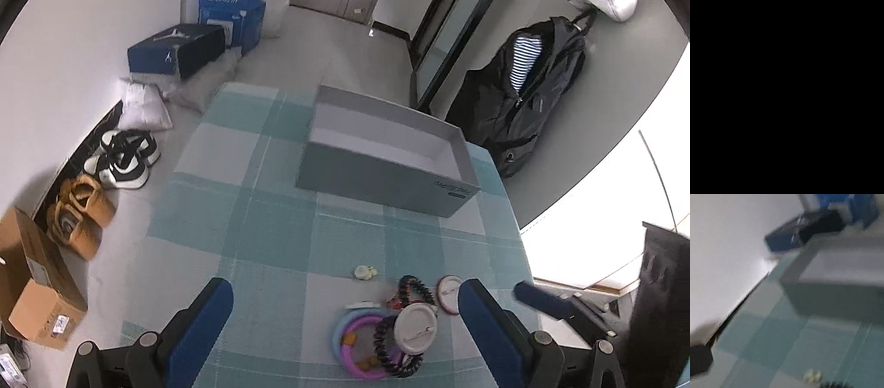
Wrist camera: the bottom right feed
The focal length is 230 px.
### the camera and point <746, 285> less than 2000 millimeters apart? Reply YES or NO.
YES

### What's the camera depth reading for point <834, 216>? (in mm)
1159 millimeters

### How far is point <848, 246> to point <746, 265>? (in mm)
925 millimeters

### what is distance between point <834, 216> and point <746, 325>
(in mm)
971 millimeters

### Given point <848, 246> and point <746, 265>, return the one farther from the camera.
point <746, 265>

